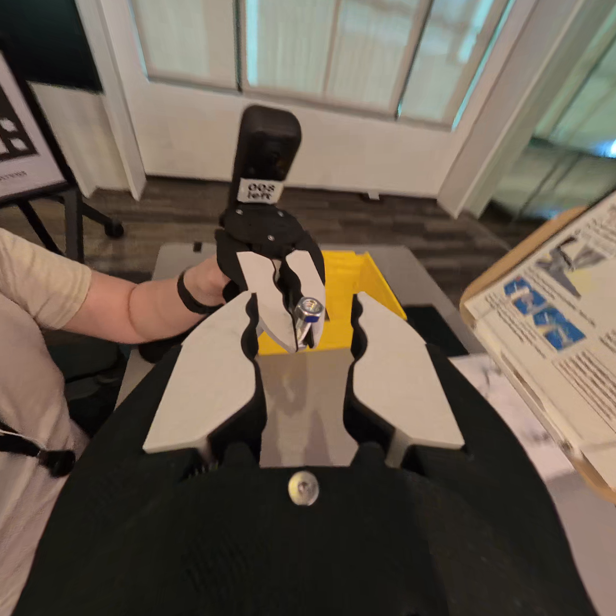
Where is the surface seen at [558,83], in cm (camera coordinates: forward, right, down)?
(236.9, 229.3, -205.4)

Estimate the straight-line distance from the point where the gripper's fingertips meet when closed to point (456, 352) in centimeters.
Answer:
56.8

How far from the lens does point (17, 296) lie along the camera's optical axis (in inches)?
12.67

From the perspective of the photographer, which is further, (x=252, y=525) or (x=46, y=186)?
(x=46, y=186)

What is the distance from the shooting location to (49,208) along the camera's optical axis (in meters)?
1.92

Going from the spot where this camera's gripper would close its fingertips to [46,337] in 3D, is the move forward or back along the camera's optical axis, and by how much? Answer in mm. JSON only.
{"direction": "forward", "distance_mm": 613}

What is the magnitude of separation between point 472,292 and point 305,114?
2.65 meters

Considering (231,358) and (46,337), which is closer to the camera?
(231,358)

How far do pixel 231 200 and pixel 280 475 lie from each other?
9.77 inches

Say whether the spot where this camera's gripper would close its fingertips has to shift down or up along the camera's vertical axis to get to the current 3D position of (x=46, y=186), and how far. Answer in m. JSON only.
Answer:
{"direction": "up", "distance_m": 0.314}

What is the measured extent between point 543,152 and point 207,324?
15.527 feet

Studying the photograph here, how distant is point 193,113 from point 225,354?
289.4 cm

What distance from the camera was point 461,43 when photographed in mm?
2347

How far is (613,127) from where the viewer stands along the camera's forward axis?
131.15 inches

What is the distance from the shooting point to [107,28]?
5.885 ft

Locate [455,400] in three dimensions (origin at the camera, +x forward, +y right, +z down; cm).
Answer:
(7.3, 4.2, 2.6)

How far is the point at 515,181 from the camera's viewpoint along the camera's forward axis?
3.44 meters

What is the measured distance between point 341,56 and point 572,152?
302.4 cm

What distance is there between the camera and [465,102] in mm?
2655

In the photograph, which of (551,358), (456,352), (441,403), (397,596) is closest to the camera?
(397,596)

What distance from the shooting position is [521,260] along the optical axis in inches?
16.59

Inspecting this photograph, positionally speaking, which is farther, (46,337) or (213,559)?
(46,337)

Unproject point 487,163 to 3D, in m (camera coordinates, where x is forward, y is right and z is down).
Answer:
(2.706, 1.883, -1.514)

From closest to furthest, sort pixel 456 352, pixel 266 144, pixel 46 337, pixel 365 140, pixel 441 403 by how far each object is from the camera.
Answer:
pixel 441 403
pixel 266 144
pixel 456 352
pixel 46 337
pixel 365 140

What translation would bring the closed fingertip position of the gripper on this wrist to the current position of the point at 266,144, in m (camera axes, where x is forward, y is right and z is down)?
(0.042, -0.028, -0.112)

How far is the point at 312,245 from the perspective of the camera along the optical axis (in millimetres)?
245

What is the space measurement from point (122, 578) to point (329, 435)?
0.42m
